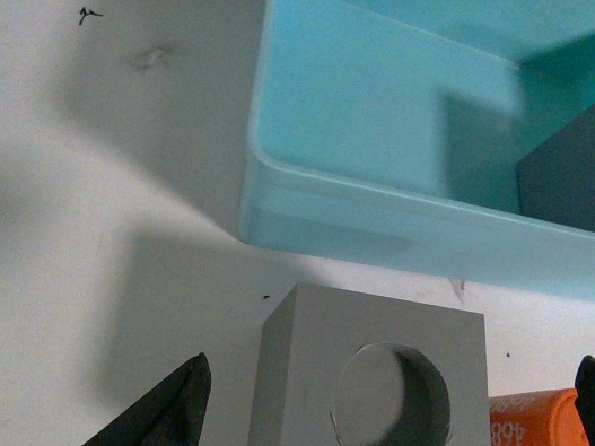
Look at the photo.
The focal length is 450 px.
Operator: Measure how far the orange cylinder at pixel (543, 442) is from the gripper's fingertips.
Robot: 14 cm
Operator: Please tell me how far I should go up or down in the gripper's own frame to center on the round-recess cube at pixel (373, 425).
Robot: 8 cm down
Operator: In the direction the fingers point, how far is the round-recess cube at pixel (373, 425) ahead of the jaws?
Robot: 5 cm
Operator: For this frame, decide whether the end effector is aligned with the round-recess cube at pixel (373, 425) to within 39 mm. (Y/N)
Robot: N
